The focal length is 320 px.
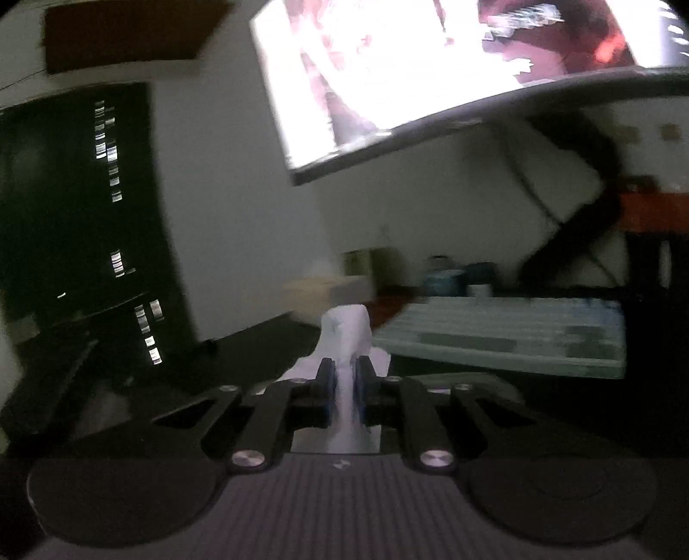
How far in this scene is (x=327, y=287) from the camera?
20.31 inches

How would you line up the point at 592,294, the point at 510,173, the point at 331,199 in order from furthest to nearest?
the point at 331,199 > the point at 510,173 > the point at 592,294

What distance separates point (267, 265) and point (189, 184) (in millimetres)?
547

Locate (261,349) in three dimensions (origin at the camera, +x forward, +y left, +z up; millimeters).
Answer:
(503, 130, -101)

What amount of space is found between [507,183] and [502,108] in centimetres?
28.1

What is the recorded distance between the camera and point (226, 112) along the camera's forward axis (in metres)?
1.079

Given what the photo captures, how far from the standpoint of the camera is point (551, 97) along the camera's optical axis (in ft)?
0.705

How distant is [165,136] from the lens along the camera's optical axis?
1153 millimetres

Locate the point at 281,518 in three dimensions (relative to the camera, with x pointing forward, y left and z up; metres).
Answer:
(0.040, 0.009, -0.036)

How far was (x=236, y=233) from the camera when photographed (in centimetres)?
123.1

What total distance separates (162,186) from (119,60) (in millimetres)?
708

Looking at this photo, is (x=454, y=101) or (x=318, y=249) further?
(x=318, y=249)

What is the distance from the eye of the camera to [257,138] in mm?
979

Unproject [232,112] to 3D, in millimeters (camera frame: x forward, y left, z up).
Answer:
(1048, 414, 661)

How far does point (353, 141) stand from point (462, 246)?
323 mm

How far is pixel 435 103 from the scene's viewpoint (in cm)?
30.3

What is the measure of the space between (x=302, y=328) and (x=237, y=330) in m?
0.882

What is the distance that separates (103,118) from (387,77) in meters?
1.355

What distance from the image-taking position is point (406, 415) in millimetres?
71

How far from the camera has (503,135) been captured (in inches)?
18.62

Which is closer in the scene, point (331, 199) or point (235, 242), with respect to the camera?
point (331, 199)

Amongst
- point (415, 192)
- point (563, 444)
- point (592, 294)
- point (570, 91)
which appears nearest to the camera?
point (563, 444)

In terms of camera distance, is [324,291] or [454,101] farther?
[324,291]
